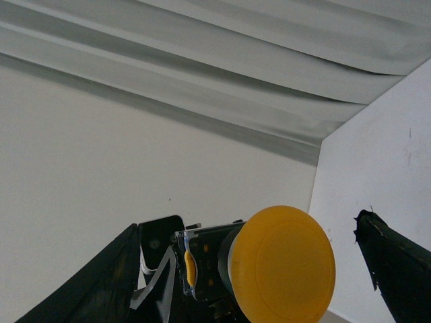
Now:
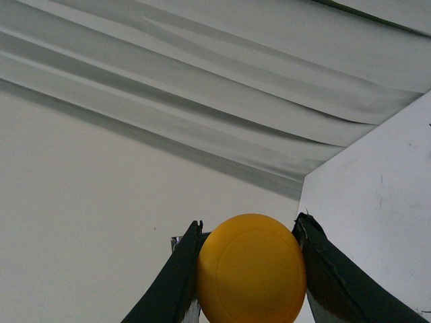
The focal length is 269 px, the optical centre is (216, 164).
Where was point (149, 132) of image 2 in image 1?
[157, 101]
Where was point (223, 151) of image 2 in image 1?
[235, 117]
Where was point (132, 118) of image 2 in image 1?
[138, 87]
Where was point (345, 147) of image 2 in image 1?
[367, 105]
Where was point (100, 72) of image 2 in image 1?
[100, 36]
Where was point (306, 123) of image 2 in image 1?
[324, 79]
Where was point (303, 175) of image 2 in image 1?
[320, 139]
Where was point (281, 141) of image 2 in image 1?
[297, 102]
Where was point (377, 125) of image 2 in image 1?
[405, 76]
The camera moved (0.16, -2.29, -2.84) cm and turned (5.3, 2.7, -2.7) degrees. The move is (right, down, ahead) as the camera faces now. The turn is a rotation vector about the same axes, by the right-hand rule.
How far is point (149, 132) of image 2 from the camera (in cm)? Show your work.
Match in image 1: (157, 101)
Lens distortion: small
Corrected for the turn = (157, 101) rotated by (-5.3, -2.7, 2.7) degrees = (147, 123)
Shift in y = 123 - 132 = -9 px, too small to triangulate
Estimated depth ≈ 90.7 cm
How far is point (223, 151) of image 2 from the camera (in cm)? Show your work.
Match in image 1: (235, 117)
Lens distortion: small
Corrected for the turn = (235, 117) rotated by (-5.3, -2.7, 2.7) degrees = (224, 143)
Shift in y = 143 - 151 = -8 px, too small to triangulate
Estimated depth ≈ 88.8 cm
